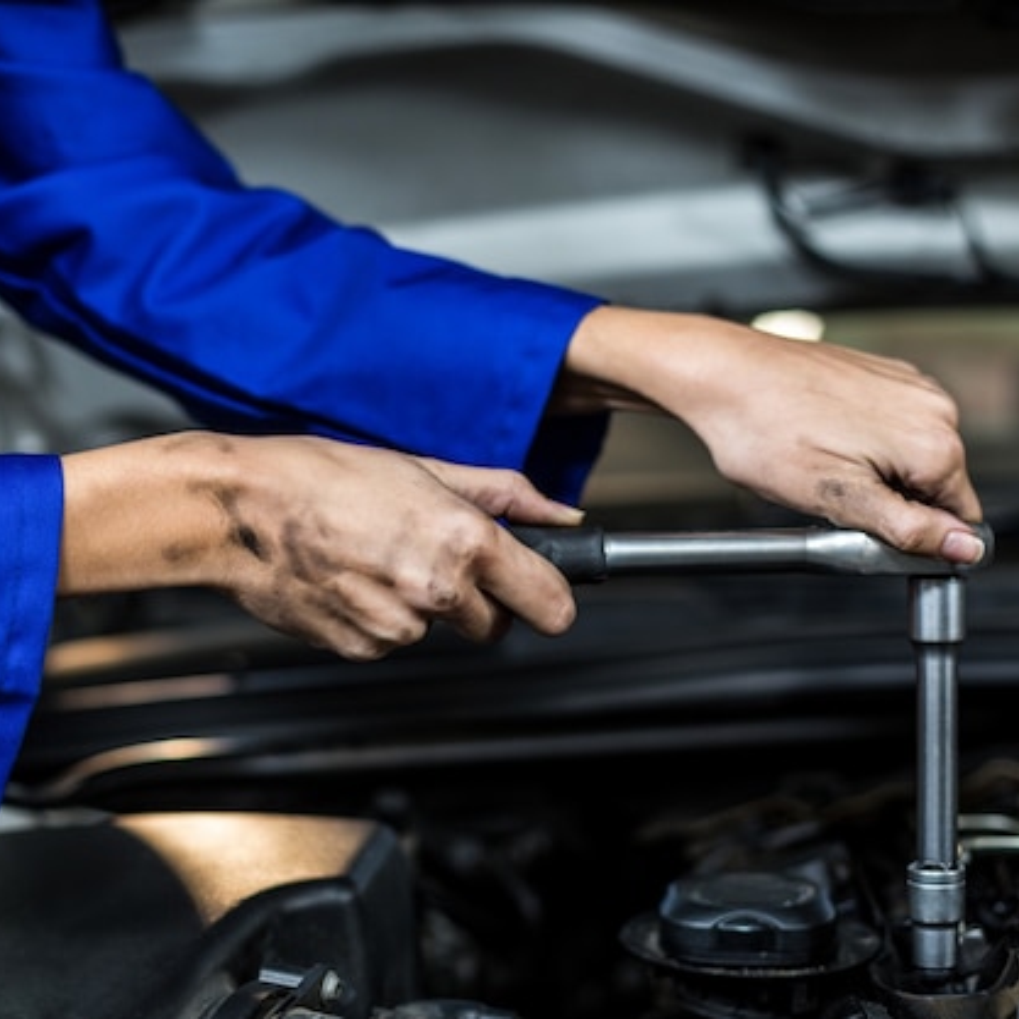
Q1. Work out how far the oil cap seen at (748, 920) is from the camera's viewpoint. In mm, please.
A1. Around 1125 mm.

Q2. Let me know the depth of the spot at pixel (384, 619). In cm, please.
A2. Around 105.9 cm.

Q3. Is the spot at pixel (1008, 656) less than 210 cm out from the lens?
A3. Yes.

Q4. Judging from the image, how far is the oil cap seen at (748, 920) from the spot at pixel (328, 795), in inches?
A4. Around 13.9 in.

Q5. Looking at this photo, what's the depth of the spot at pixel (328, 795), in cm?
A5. Around 142.4 cm.

